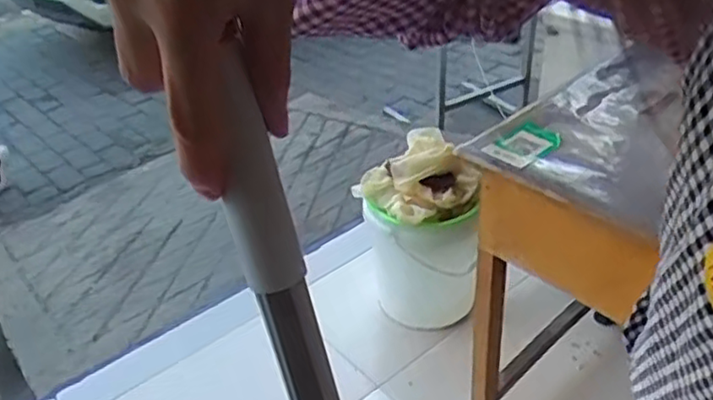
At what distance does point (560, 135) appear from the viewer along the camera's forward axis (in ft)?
3.520

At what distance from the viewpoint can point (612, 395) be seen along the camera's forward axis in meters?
1.561

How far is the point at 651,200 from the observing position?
1171 mm

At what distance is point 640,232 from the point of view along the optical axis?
43.25 inches

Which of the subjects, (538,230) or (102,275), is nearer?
(538,230)

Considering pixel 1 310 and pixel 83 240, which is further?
pixel 83 240

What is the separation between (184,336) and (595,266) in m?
1.146

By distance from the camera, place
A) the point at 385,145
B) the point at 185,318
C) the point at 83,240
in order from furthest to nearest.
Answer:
the point at 385,145
the point at 83,240
the point at 185,318

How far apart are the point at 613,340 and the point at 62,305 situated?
5.454 feet

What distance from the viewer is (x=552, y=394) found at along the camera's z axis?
59.74 inches

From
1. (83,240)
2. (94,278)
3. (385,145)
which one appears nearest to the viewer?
(94,278)

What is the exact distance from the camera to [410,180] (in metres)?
1.590

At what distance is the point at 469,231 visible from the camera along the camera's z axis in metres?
1.638

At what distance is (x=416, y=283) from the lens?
1.652 m

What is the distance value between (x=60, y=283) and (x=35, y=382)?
26.33 inches

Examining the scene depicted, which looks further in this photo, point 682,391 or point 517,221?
point 517,221

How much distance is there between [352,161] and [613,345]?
1.409 meters

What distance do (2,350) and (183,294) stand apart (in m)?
0.716

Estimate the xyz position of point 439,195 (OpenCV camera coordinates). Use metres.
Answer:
(0.196, -0.011, 1.596)

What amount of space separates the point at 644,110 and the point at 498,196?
335mm

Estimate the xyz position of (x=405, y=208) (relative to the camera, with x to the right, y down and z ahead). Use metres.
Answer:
(0.110, 0.020, 1.516)

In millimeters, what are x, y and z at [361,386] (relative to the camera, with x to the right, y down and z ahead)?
(16, 538, 1958)

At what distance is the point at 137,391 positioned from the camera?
1697mm
